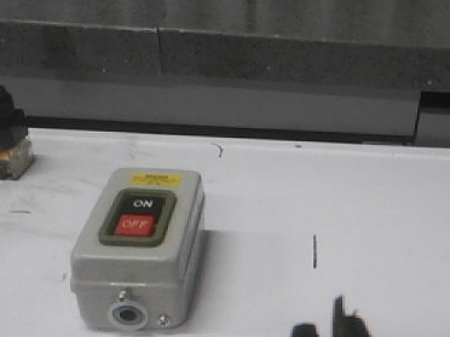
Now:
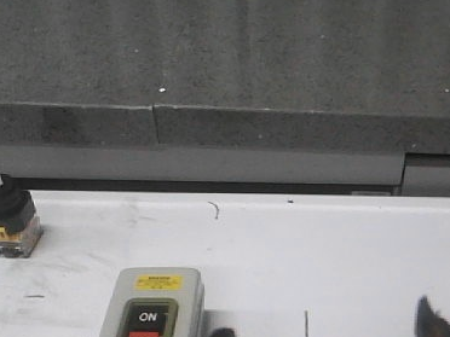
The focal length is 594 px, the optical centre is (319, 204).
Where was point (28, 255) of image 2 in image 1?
[17, 178]
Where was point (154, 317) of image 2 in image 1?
[149, 204]
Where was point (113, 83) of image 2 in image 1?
[117, 13]
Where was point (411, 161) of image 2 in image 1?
[426, 108]
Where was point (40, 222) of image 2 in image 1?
[32, 150]
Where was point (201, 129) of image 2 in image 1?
[207, 58]
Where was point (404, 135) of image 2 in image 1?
[419, 70]
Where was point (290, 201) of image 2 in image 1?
[299, 146]
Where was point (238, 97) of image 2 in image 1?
[247, 27]
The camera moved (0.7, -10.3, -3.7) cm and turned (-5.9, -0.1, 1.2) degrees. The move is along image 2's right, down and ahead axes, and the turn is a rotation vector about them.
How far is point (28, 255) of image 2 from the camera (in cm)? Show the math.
Match in image 1: (17, 178)
Lens distortion: small
With the camera's turn undone = (17, 178) rotated by (5.9, 0.1, -1.2) degrees = (14, 123)
Parallax in y = 123 - 255 = -132 px
Pixels from centre = 123 - 204 = -81 px
Depth = (focal length * move down - pixels from centre * move ahead) / parallax = (594 * (-10.3) - (-81) * (-3.7)) / (-132) = (-6118.2 - 299.7) / (-132) = -6417.9 / (-132) = 48.6 cm
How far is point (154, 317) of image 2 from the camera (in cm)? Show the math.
Match in image 1: (149, 204)
Lens distortion: small
With the camera's turn undone = (149, 204) rotated by (5.9, 0.1, -1.2) degrees = (149, 146)
Parallax in y = 146 - 317 = -171 px
Pixels from centre = 146 - 204 = -58 px
Depth = (focal length * move down - pixels from centre * move ahead) / parallax = (594 * (-10.3) - (-58) * (-3.7)) / (-171) = (-6118.2 - 214.6) / (-171) = -6332.8 / (-171) = 37.0 cm
